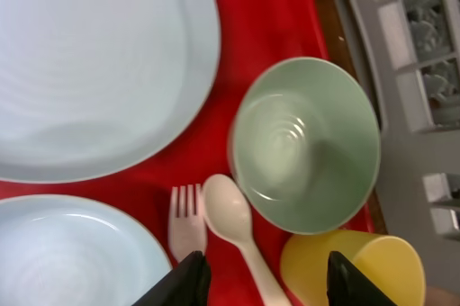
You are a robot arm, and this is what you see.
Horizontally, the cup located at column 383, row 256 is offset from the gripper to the right.
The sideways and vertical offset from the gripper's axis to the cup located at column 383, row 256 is 7.6 cm to the right and 6.7 cm down.
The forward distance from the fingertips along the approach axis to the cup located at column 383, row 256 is 7.4 cm.
